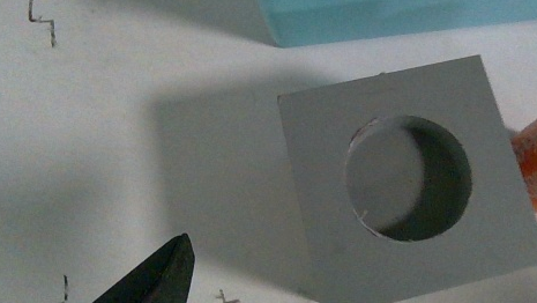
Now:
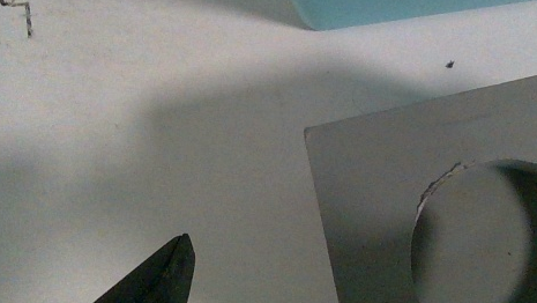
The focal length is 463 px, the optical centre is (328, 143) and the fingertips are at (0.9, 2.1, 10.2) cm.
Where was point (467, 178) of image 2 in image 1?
[383, 133]
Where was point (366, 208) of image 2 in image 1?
[317, 145]
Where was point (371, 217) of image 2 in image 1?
[320, 151]
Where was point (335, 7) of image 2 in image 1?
[297, 29]
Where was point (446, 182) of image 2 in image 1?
[368, 130]
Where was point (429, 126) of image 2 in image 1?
[356, 95]
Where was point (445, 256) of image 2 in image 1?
[368, 182]
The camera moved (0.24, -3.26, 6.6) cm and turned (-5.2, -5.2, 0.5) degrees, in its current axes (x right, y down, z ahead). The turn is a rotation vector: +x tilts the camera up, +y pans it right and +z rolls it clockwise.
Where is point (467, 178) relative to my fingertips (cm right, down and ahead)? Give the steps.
Match in image 1: (383, 133)
Lens distortion: small
Corrected for the turn = (383, 133) rotated by (5.2, 5.2, -0.5) degrees = (426, 90)
Shift in y = 90 - 178 = -88 px
Pixels from centre = 90 - 143 = -53 px
Depth = (focal length × move down - pixels from centre × move ahead) / shift = (463 × (-3.26) - (-53) × 6.6) / (-88) = (-1509.38 - (-349.8)) / (-88) = -1159.58 / (-88) = 13.2 cm
Right of the camera = (x - centre x) × depth / focal length = (467 - 328) × 13.2 / 463 = 4.0 cm
Down from the camera = (y - centre y) × depth / focal length = (178 - 143) × 13.2 / 463 = 1.0 cm
Offset = (right, down, depth) - fingertips = (4.0, 1.0, 13.2) - (0.9, 2.1, 10.2) = (3.1, -1.1, 3.0) cm
If I closed now, would that point be between the fingertips? no
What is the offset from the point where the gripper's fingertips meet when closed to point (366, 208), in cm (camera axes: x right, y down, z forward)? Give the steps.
Match in image 1: (317, 145)
Lens distortion: small
Corrected for the turn = (317, 145) rotated by (5.2, 5.2, -0.5) degrees = (359, 103)
Shift in y = 103 - 208 = -105 px
Pixels from centre = 103 - 143 = -40 px
Depth = (focal length × move down - pixels from centre × move ahead) / shift = (463 × (-3.26) - (-40) × 6.6) / (-105) = (-1509.38 - (-264)) / (-105) = -1245.38 / (-105) = 11.9 cm
Right of the camera = (x - centre x) × depth / focal length = (366 - 328) × 11.9 / 463 = 1.0 cm
Down from the camera = (y - centre y) × depth / focal length = (208 - 143) × 11.9 / 463 = 1.7 cm
Offset = (right, down, depth) - fingertips = (1.0, 1.7, 11.9) - (0.9, 2.1, 10.2) = (0.1, -0.4, 1.7) cm
If I closed now, would that point be between the fingertips? no
